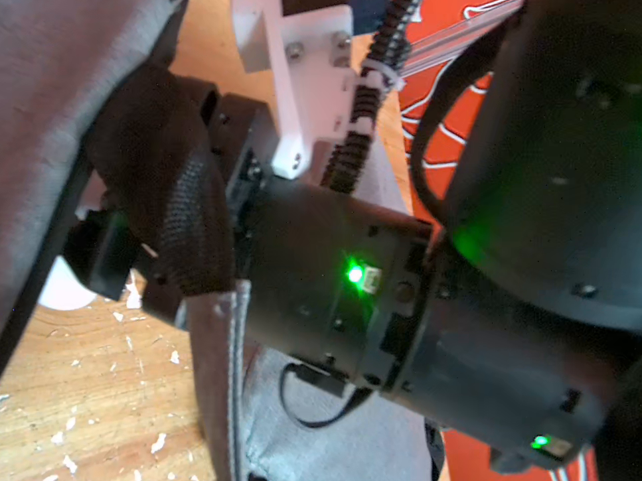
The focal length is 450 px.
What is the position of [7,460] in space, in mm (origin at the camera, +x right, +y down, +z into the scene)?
(-129, 86, 161)

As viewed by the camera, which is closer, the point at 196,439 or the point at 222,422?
the point at 222,422

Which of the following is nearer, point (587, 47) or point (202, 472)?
point (587, 47)

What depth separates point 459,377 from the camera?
140mm

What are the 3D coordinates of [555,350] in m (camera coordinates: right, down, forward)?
(0.059, 0.027, 0.132)

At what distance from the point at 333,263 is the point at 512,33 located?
69 millimetres

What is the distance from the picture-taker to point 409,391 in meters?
0.146

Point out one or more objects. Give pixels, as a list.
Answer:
- strap (233, 383)

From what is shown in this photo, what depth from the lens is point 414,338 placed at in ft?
0.453

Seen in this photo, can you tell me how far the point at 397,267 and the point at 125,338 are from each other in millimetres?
156

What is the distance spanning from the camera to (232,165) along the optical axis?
0.132 meters

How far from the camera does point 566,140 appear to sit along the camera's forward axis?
0.335ft

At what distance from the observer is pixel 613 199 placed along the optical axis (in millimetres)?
101

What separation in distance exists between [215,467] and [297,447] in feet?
0.711

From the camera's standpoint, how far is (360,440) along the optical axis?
34.6 cm

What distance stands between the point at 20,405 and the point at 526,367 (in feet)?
0.620

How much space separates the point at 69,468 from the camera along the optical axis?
0.184 meters

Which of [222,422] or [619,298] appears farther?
[619,298]
